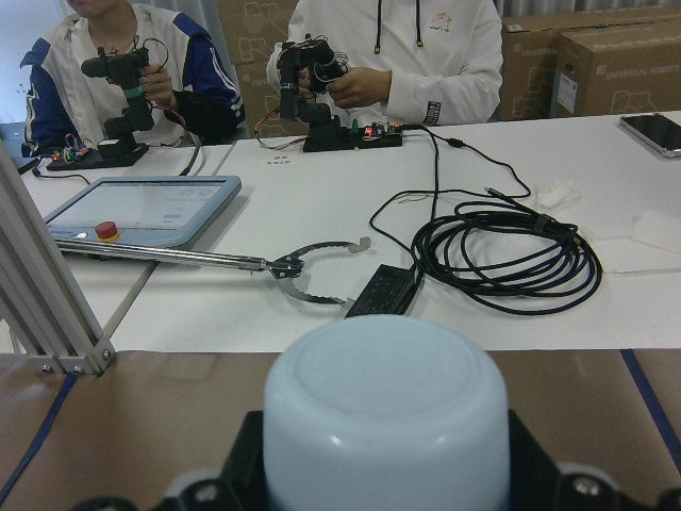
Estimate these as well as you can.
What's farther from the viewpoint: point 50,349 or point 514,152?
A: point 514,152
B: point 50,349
A

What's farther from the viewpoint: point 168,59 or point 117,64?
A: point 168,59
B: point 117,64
A

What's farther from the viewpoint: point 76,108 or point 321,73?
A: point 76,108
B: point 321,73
A

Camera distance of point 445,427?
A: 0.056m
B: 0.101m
B

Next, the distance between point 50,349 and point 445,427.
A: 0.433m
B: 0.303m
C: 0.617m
A

